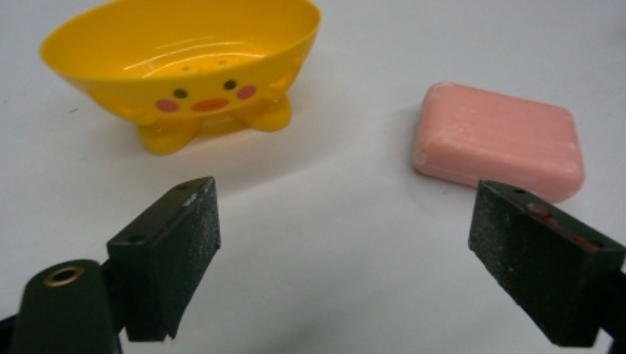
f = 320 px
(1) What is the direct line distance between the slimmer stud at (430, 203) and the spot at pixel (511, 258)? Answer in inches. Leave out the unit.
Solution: not in the image
(2) depth of the soap
Answer in inches. Leave out the unit.
Solution: 6.0
